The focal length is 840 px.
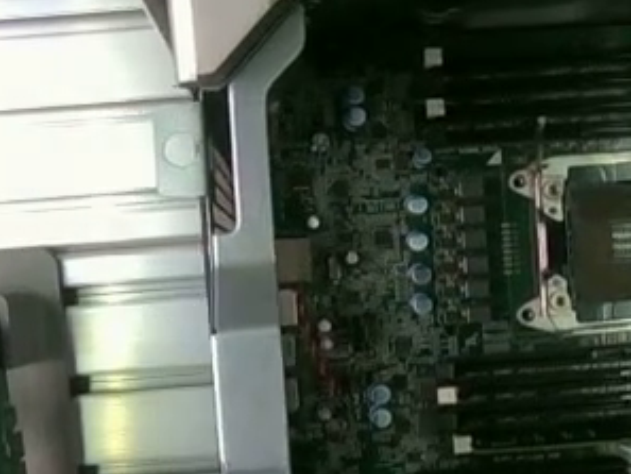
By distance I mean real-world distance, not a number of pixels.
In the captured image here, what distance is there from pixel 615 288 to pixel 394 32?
0.462 ft

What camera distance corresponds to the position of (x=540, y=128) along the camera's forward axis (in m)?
0.354

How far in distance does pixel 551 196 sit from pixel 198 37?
0.194 meters

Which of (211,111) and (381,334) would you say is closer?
(211,111)

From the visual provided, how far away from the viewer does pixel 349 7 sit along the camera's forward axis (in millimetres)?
318

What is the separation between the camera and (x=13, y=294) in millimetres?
357

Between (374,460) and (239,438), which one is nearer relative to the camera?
(239,438)

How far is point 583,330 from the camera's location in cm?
35.1

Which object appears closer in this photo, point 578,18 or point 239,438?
point 239,438

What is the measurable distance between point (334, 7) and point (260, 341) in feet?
0.527

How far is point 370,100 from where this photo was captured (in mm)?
354

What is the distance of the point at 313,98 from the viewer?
0.354 meters

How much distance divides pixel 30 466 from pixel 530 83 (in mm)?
270

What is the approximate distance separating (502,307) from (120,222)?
169 millimetres

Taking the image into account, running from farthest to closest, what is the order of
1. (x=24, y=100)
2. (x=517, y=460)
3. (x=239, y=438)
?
(x=24, y=100), (x=517, y=460), (x=239, y=438)

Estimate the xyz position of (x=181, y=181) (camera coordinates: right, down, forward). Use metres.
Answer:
(-0.059, -0.024, 0.369)

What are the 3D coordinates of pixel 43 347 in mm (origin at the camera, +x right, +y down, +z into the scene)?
(-118, 48, 358)

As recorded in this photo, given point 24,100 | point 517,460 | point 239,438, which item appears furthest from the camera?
point 24,100

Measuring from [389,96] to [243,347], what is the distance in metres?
0.182

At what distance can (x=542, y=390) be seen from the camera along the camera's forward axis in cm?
34.9

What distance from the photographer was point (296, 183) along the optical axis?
35.2 cm

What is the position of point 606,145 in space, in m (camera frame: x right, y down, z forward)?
(0.122, -0.038, 0.355)

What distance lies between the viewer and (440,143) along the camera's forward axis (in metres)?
0.353
